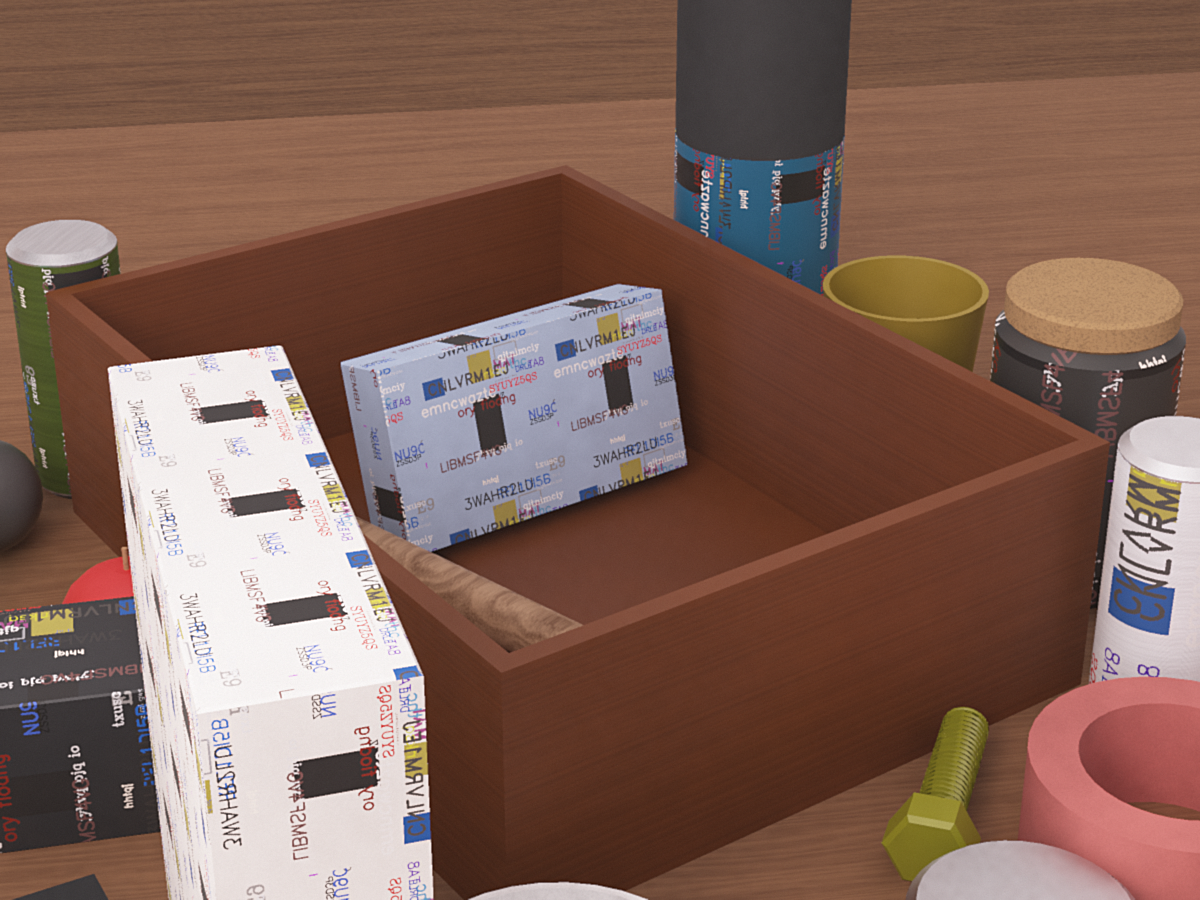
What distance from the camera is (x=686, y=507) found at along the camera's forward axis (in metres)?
1.11

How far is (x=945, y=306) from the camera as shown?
1.11m

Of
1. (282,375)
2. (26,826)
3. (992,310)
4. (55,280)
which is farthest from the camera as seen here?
(992,310)

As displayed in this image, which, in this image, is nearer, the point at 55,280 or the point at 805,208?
the point at 55,280

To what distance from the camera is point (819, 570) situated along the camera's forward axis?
843 millimetres

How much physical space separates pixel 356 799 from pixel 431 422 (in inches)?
20.39

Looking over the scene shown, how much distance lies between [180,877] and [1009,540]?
0.39 metres

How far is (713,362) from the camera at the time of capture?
3.697 ft

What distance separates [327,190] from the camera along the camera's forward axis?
4.943 feet

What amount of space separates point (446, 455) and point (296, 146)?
59.6 centimetres

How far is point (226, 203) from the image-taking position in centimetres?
148.5

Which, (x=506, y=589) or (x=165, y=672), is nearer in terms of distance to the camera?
(x=165, y=672)

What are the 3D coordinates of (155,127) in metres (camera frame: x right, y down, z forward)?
(-0.325, -0.236, 1.620)

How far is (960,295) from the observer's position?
3.601ft

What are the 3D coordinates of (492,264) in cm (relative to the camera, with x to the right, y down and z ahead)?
(-5.8, -10.0, 119.4)

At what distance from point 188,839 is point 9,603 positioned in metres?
0.46

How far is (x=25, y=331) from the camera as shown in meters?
1.08
